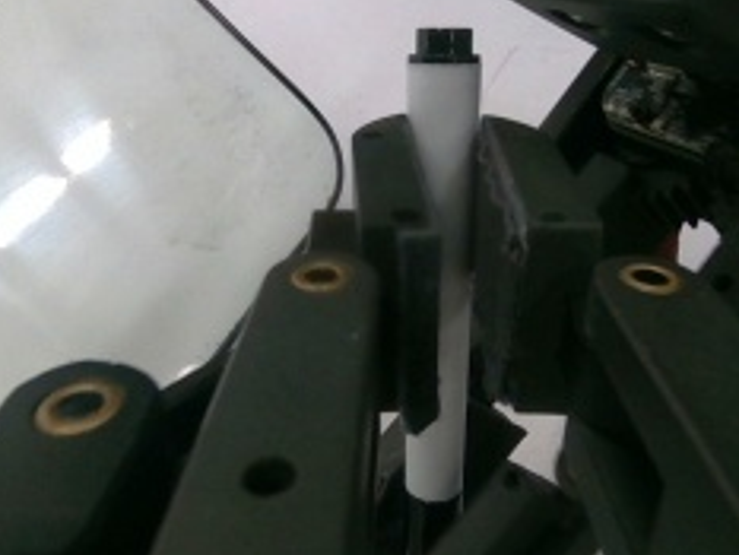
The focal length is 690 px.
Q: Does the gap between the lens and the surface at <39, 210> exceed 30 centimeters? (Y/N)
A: N
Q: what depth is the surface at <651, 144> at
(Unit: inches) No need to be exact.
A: about 5 inches
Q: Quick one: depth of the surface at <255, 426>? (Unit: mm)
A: about 59 millimeters
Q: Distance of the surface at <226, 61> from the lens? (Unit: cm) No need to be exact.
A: about 24 centimeters
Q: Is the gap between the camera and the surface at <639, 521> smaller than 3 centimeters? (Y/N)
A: N
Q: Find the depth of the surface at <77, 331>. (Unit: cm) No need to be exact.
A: about 19 centimeters
